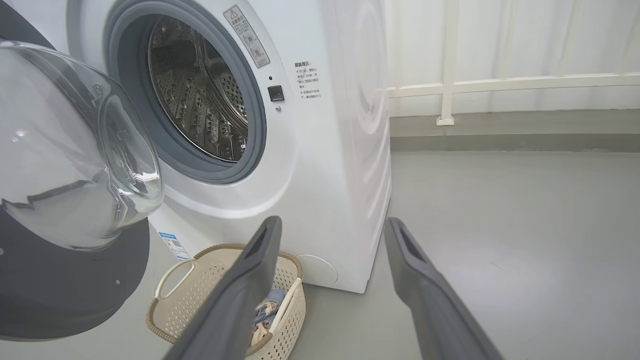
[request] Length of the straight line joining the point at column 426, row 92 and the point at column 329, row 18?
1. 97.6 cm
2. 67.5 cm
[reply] 1. 97.6 cm
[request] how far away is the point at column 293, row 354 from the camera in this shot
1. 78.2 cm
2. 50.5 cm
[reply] 2. 50.5 cm
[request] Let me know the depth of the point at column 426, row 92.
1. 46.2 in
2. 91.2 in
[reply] 1. 46.2 in
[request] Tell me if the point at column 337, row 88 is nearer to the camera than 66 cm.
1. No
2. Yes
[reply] 2. Yes
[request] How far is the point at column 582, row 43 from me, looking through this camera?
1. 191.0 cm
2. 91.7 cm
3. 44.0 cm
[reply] 2. 91.7 cm
